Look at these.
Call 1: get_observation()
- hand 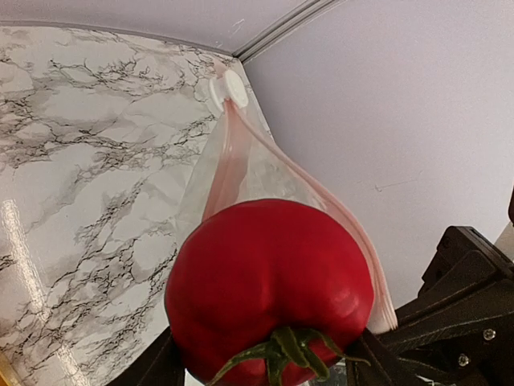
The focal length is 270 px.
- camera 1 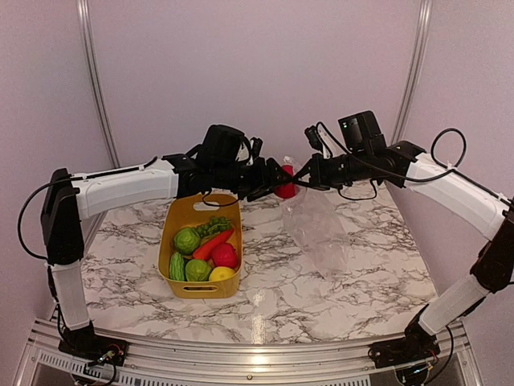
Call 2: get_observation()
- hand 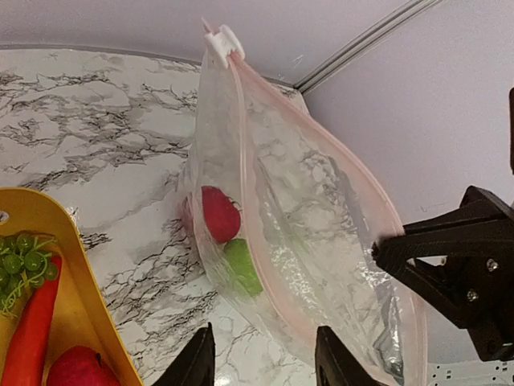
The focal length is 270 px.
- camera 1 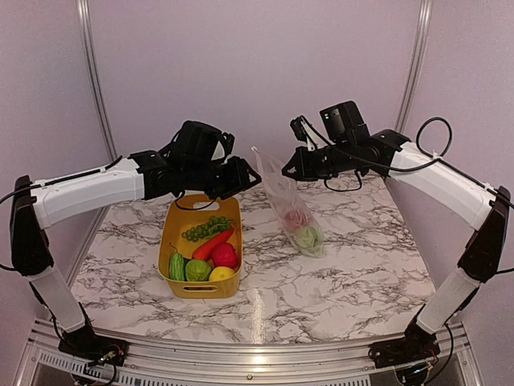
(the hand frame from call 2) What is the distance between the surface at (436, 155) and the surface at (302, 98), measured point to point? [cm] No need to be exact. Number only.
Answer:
39
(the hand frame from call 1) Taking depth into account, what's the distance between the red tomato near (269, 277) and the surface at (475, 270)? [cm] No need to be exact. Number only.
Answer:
11
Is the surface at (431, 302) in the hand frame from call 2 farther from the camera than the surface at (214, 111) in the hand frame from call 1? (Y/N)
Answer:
N
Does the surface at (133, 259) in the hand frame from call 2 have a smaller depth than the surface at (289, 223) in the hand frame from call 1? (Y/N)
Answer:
N
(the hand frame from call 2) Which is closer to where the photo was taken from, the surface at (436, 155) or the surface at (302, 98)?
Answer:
surface at (436, 155)
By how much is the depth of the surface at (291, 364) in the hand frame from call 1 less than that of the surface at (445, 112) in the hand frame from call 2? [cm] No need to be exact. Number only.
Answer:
43
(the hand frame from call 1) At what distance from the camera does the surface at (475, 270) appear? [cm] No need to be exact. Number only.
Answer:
10
